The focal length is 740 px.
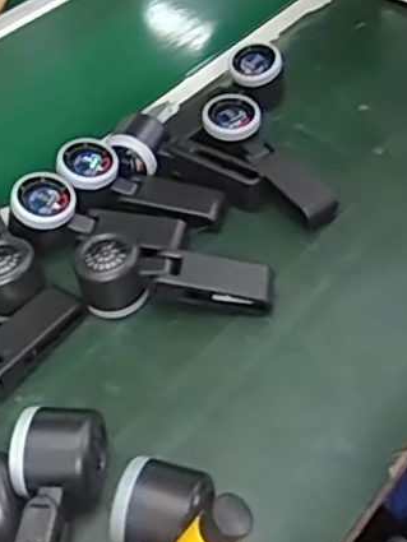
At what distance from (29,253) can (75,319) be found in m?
0.069

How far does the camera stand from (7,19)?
0.994 meters

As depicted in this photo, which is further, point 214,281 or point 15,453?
point 214,281

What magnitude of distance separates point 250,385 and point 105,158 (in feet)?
0.858

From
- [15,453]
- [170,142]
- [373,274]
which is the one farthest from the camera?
[170,142]

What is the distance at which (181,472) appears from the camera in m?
0.495

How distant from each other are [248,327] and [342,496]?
153 millimetres

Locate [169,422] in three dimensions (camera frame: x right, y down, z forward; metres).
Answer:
(-0.026, 0.114, 0.590)

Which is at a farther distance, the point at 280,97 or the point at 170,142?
the point at 280,97

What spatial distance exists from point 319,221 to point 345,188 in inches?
2.42

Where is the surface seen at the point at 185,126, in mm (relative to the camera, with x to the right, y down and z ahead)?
(-18, -146, 741)

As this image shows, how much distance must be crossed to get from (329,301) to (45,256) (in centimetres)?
26.0

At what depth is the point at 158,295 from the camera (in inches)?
25.31

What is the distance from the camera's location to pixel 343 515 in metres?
0.519

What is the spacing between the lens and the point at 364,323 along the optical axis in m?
0.617

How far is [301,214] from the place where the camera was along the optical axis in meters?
0.683

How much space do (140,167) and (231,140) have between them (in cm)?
9.4

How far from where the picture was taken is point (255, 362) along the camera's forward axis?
23.80 inches

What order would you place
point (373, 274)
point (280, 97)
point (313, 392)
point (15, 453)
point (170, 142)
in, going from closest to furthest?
point (15, 453)
point (313, 392)
point (373, 274)
point (170, 142)
point (280, 97)

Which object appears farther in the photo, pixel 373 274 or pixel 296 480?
pixel 373 274

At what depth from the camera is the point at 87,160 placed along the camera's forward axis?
0.701 metres

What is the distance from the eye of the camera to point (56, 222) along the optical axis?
26.34 inches

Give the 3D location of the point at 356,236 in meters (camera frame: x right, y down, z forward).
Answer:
(0.139, -0.032, 0.681)
